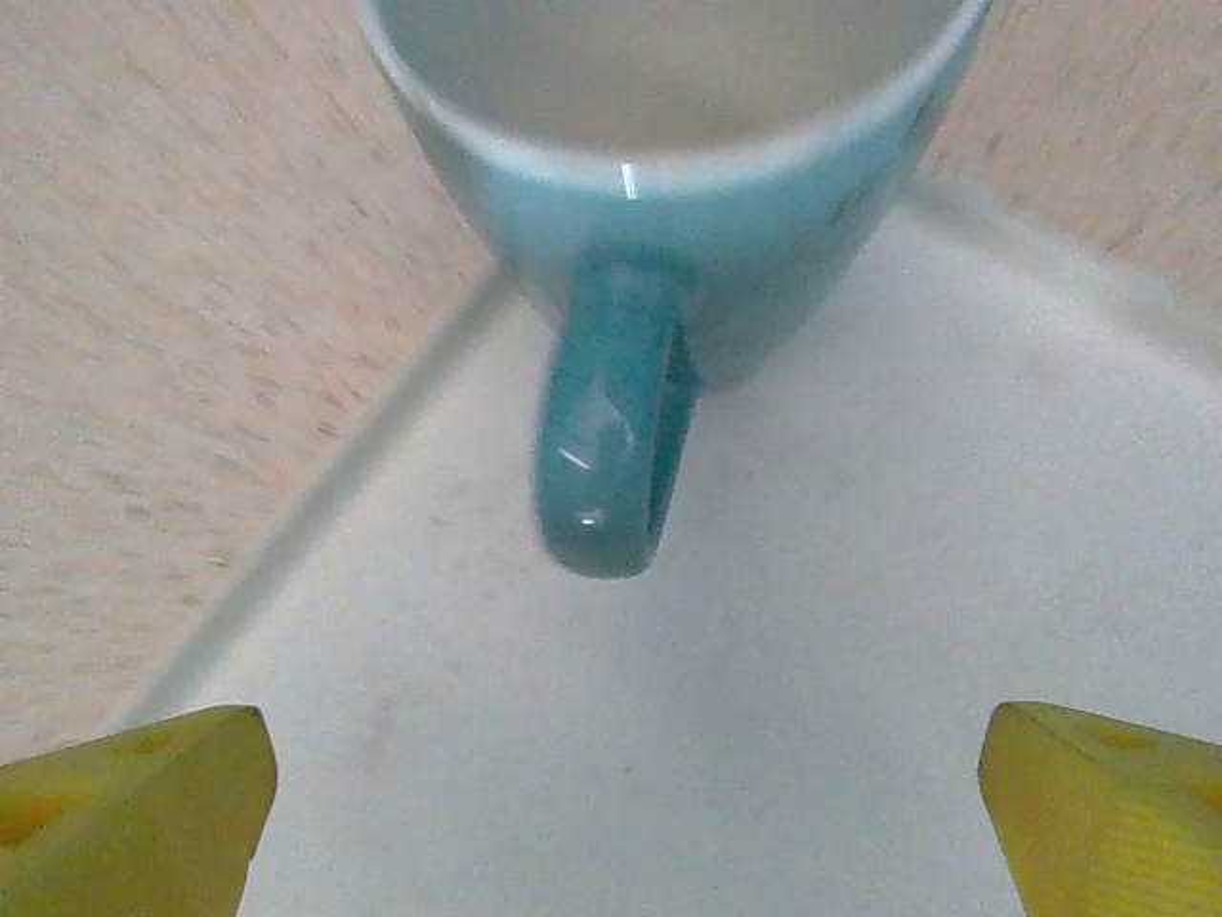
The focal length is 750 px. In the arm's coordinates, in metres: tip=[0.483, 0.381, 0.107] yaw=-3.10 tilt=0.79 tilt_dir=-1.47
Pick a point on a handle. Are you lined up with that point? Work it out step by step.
Handle: at (625, 383)
Spot straight below the gripper: (648, 734)
Offset right in the picture ≈ 0.002 m
Offset up in the picture ≈ 0.041 m
Picture right, in the arm's axes = (cos(yaw), sin(yaw)) = (cos(-3.10), sin(-3.10)) = (-0.999, -0.042)
Picture up, in the arm's axes = (-sin(yaw), cos(yaw)) = (0.042, -0.999)
Move = offset right × picture right + offset up × picture up = 0.002 × (-0.999, -0.042) + 0.041 × (0.042, -0.999) = (0.000, -0.041) m
Target = tip + move = (0.483, 0.381) + (0.000, -0.041) = (0.483, 0.340) m
Distance to move = √(0.000² + (-0.041)²) = 0.041 m
Lined up (within 0.02 m)? 0.041 ≥ 0.02, so no
